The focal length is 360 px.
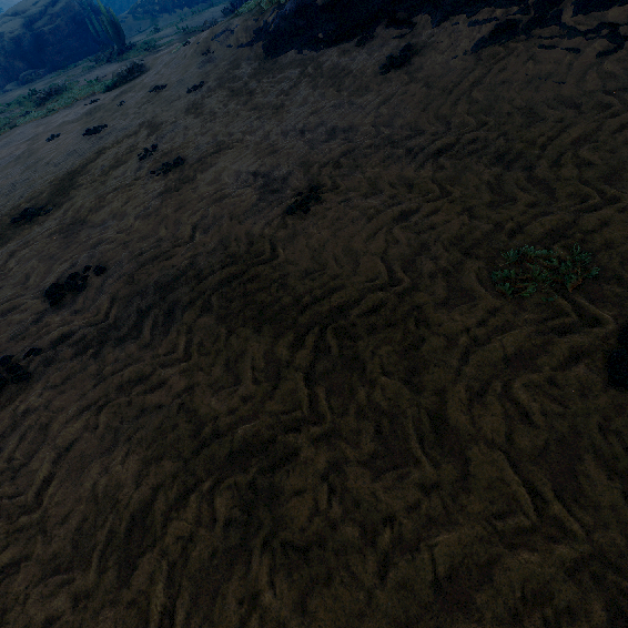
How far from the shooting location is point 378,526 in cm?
193

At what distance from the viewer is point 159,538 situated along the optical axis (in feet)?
6.94

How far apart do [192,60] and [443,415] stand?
14.8 meters

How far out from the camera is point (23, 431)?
9.73 ft

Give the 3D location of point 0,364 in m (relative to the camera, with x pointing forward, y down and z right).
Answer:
(3.73, 0.53, -3.29)

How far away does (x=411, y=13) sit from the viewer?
23.3 feet

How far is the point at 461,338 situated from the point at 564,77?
154 inches

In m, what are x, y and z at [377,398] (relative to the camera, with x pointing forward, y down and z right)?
(2.42, 0.58, 0.43)

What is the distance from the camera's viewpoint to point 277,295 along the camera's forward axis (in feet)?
11.2

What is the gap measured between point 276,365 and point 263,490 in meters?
0.96

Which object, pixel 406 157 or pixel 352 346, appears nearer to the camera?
pixel 352 346

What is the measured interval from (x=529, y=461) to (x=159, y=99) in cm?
1276

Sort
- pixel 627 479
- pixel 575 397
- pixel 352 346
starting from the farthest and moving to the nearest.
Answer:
pixel 352 346 → pixel 575 397 → pixel 627 479

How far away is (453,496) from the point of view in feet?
6.42

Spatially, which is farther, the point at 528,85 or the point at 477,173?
the point at 528,85

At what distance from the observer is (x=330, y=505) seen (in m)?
2.07

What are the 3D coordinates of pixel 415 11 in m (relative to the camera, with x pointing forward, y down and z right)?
(7.01, -6.04, 2.03)

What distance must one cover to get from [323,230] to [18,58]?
4197 centimetres

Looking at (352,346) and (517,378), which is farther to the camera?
(352,346)

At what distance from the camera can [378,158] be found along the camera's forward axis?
4.75 m

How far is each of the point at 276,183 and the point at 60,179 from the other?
6.14 m

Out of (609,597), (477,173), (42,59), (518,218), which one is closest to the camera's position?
(609,597)

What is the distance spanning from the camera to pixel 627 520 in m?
1.70
